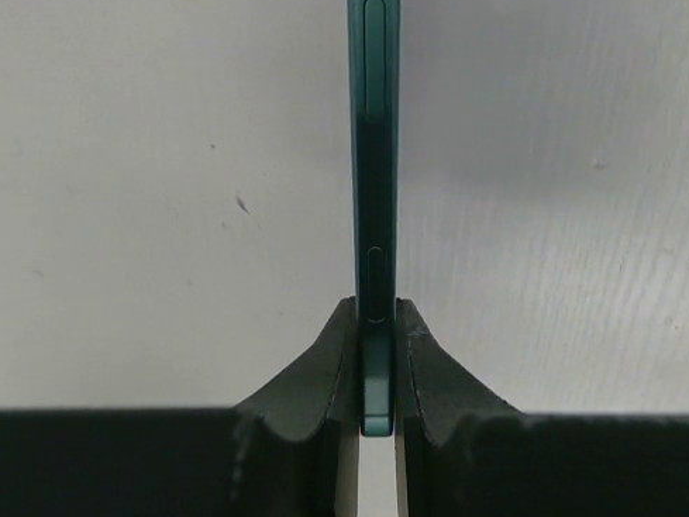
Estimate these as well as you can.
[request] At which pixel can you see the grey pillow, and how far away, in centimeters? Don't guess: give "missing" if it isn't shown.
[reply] missing
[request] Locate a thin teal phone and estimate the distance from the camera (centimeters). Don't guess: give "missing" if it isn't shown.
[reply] [371, 111], 9 centimetres
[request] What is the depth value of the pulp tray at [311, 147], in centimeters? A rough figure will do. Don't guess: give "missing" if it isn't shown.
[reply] missing
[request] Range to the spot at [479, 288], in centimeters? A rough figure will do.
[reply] It's 20 centimetres away.
